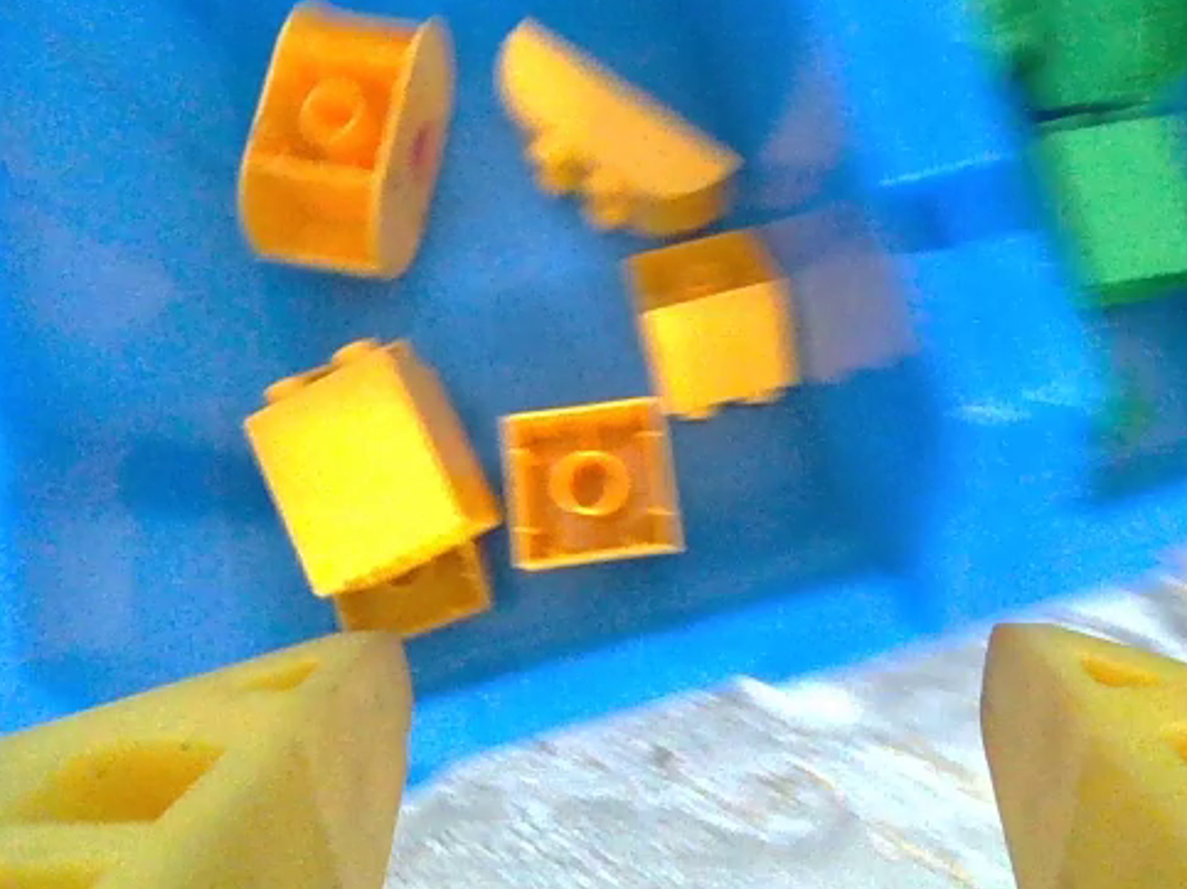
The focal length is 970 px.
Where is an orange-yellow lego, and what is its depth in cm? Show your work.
Position in the image: (348, 139)
Opposite edges: (321, 266), (370, 17)
Size in pixels = sqrt((370 - 321)^2 + (266 - 17)^2) = 254 px
Real size ≈ 6.0 cm
Depth = focal length * real size / size in pixels = 970 * 6.0 / 254 = 22.9 cm
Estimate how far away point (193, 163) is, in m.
0.225
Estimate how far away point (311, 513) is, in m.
0.185
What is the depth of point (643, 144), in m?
0.230
